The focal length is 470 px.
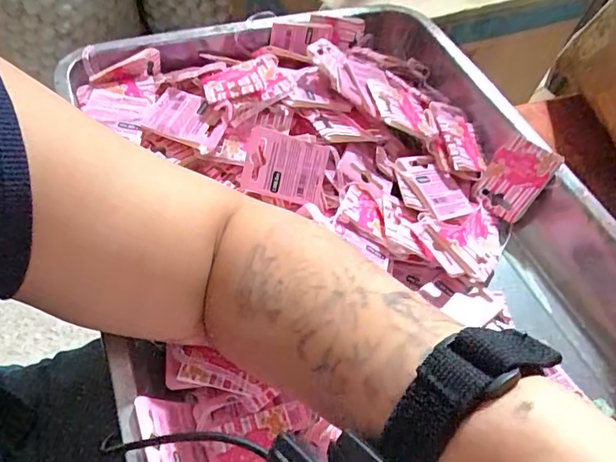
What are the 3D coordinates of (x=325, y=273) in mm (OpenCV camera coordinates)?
(8, 19, 209)

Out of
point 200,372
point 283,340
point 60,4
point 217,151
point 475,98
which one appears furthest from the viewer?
point 60,4

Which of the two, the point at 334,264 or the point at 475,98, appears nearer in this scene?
the point at 334,264

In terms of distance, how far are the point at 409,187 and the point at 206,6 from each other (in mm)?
1090

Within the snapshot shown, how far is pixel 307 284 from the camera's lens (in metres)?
0.207

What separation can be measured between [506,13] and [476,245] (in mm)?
895

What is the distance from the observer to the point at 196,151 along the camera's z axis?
1.096 ft

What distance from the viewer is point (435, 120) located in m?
0.395

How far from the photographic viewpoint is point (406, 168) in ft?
1.193

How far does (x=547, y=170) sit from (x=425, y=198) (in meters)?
0.097

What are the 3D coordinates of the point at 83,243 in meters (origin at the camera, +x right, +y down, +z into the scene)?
(-0.100, 0.006, 0.205)

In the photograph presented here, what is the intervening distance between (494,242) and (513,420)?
252 millimetres

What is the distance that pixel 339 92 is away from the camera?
0.366 m

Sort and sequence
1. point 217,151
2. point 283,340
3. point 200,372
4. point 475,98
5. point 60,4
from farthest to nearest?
point 60,4 > point 475,98 > point 217,151 > point 200,372 > point 283,340

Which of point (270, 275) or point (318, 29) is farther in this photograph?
point (318, 29)

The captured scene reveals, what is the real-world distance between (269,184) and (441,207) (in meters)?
0.127

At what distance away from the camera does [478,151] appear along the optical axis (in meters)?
0.413

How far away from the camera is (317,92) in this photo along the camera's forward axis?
371mm

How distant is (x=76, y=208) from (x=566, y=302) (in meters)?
0.336

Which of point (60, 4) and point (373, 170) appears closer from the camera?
point (373, 170)

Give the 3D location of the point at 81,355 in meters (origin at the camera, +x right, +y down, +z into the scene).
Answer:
(-0.210, 0.115, 0.425)

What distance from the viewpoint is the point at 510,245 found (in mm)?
379

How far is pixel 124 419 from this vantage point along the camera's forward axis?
0.227 m
